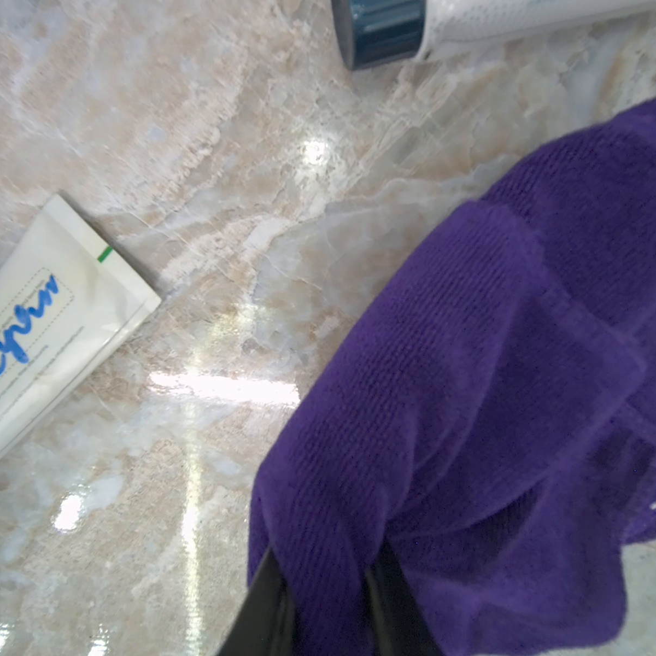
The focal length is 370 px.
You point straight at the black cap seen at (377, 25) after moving 0.8 centimetres right and 11.0 centimetres up.
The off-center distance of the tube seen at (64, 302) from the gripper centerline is 10.7 centimetres left.
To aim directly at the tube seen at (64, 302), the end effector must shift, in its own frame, up.
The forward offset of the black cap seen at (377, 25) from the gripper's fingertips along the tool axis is 5.2 centimetres.
